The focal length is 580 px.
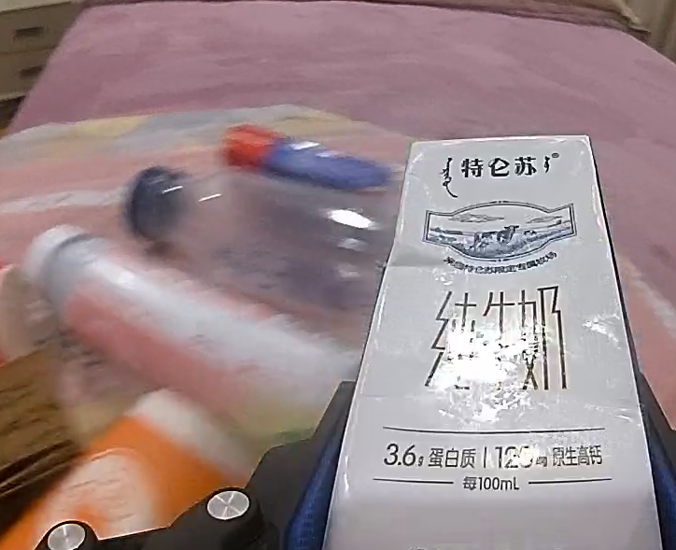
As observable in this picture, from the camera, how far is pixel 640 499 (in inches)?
2.96

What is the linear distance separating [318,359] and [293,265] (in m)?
0.065

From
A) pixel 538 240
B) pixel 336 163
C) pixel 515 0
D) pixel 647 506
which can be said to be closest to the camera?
pixel 647 506

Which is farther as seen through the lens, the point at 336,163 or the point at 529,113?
the point at 529,113

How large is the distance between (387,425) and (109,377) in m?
0.180

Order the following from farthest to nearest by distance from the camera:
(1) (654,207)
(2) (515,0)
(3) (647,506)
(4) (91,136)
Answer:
(2) (515,0) → (1) (654,207) → (4) (91,136) → (3) (647,506)

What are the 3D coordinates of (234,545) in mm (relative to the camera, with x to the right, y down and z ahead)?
(-17, 38, 75)

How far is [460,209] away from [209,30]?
1.156 meters

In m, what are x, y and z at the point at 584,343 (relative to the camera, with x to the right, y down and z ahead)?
(0.047, 0.014, 0.103)

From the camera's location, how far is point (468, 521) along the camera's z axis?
0.082 m

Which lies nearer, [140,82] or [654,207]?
[654,207]

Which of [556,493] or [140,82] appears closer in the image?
[556,493]

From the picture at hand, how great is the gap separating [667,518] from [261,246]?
204 mm

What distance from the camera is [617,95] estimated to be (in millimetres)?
1091

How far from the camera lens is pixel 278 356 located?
194 millimetres

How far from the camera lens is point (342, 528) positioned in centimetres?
8.6

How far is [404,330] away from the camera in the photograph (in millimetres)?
117

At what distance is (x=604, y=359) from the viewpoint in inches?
3.89

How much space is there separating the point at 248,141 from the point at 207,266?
66 millimetres

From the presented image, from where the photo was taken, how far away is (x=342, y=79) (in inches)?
38.44

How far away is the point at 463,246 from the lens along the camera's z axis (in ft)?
0.431

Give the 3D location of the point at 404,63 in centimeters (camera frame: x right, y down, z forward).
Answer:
(11.7, -41.0, 106.9)

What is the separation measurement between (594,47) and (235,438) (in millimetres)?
1532
